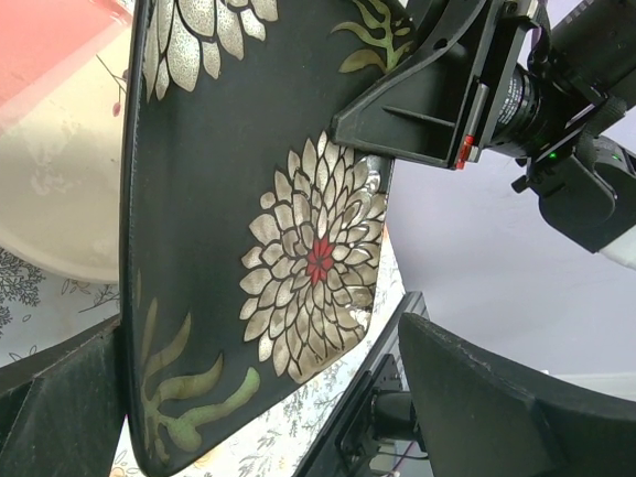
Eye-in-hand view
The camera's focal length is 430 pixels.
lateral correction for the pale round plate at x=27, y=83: left
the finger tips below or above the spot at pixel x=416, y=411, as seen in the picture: above
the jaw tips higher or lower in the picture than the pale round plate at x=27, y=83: lower
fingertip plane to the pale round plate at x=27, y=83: 7 inches
